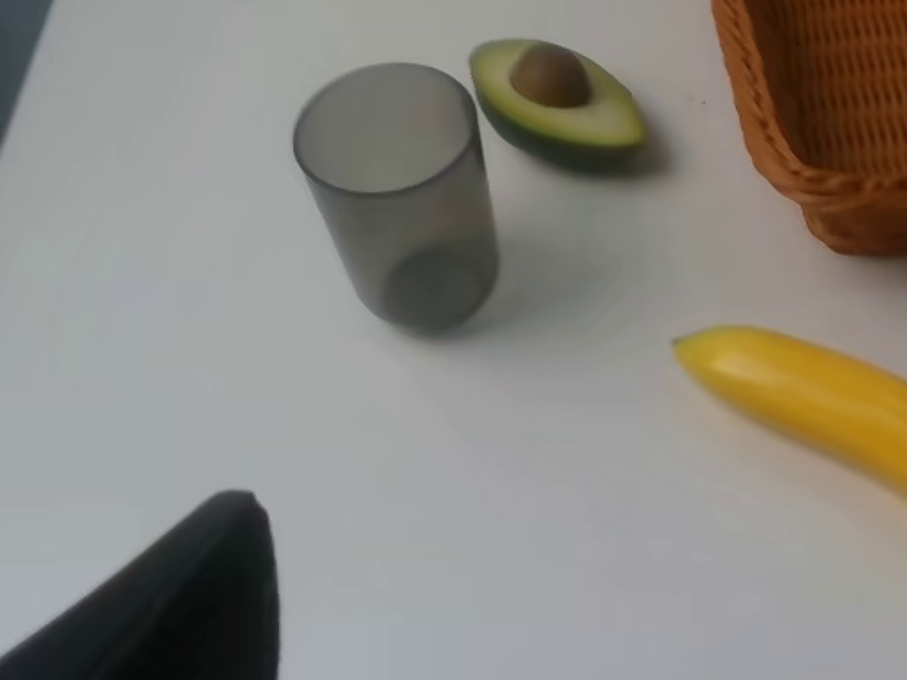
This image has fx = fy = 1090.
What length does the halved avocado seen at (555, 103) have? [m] 0.09 meters.
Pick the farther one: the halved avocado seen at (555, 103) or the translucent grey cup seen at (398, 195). The halved avocado.
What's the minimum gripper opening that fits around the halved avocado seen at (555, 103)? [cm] 5 centimeters.
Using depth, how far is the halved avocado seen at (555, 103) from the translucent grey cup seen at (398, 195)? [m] 0.13 meters.
